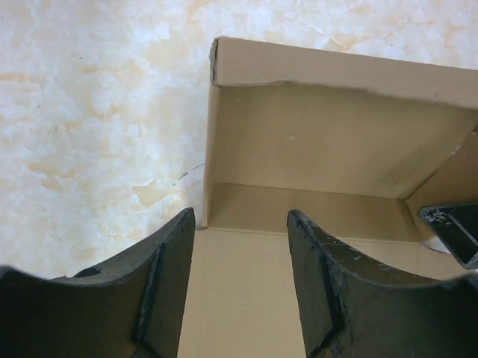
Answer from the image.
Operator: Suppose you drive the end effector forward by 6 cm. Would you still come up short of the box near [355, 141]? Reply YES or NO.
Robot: YES.
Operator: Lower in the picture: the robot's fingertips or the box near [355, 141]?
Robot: The robot's fingertips.
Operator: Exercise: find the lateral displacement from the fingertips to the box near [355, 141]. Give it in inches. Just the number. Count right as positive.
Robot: +4.3
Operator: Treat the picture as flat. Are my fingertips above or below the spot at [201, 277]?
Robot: Above.
